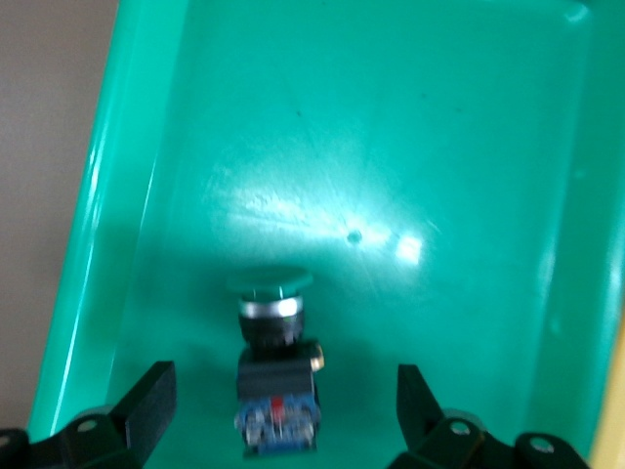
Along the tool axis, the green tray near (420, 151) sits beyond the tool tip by 4.3 centimetres.
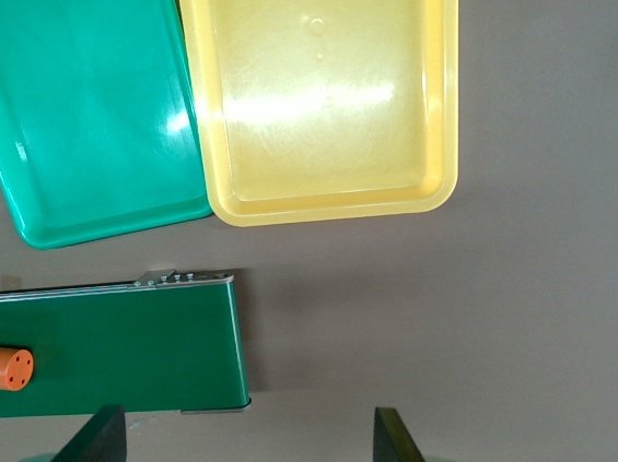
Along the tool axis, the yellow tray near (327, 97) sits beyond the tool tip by 31.0 centimetres.
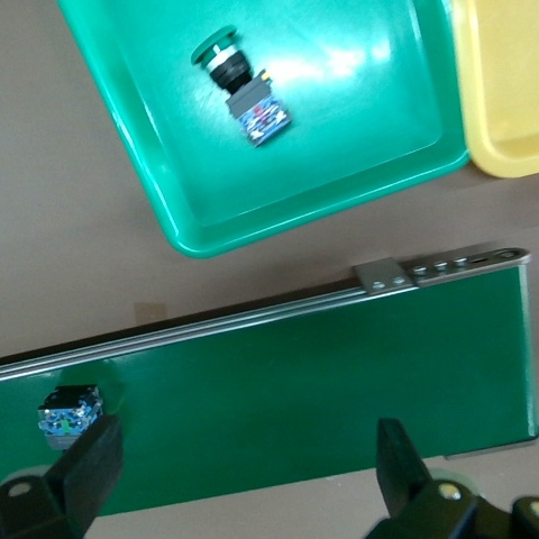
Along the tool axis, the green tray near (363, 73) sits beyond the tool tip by 18.3 centimetres.
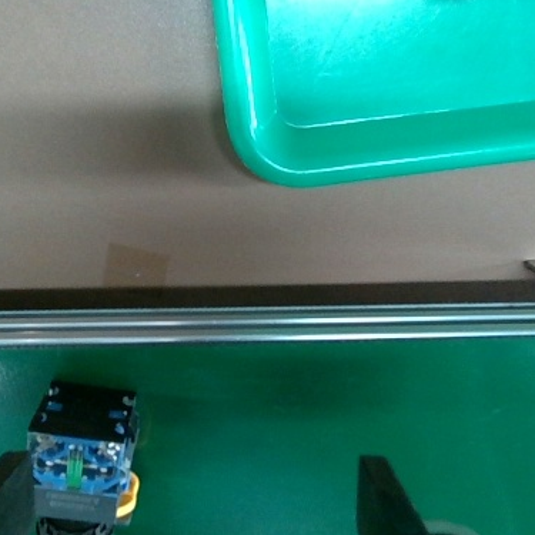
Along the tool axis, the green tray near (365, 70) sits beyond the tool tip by 8.4 centimetres.
